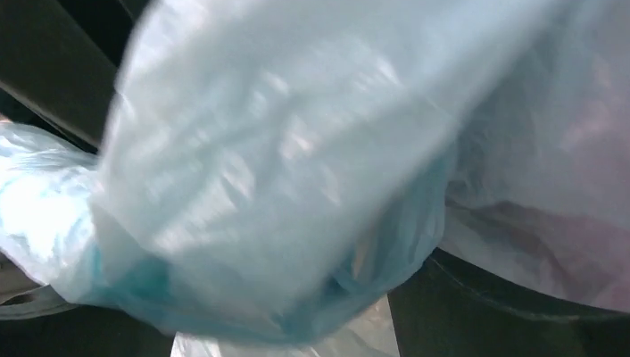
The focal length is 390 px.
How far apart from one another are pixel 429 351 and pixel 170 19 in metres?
0.100

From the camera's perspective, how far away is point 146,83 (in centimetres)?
8.5

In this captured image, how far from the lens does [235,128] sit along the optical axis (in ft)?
0.318

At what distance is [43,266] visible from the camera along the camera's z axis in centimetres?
8.4

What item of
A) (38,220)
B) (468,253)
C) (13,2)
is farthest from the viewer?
(468,253)

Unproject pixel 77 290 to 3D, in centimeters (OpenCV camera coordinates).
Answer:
(-4.8, 2.3, 7.5)

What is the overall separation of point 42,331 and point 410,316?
91mm

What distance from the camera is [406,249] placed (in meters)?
0.108

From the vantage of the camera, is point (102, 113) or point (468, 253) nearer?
point (102, 113)

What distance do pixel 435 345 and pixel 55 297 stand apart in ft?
0.276

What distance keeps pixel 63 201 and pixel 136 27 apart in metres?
0.045

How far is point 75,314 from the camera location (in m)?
0.066

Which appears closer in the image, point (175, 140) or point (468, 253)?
point (175, 140)

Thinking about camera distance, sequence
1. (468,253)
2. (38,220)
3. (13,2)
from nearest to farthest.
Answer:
1. (13,2)
2. (38,220)
3. (468,253)

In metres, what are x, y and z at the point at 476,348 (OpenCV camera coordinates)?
(0.030, 0.032, 0.075)

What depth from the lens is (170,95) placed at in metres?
0.089

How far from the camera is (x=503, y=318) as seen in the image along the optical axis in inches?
2.56

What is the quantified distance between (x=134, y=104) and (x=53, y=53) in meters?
0.018

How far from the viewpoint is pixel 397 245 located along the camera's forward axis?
0.107 metres

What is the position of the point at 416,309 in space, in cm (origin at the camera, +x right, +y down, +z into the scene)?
(2.8, 3.6, 10.8)

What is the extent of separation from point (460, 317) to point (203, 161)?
67mm

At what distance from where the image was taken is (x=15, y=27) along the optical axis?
6.8 cm

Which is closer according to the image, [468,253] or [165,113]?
[165,113]
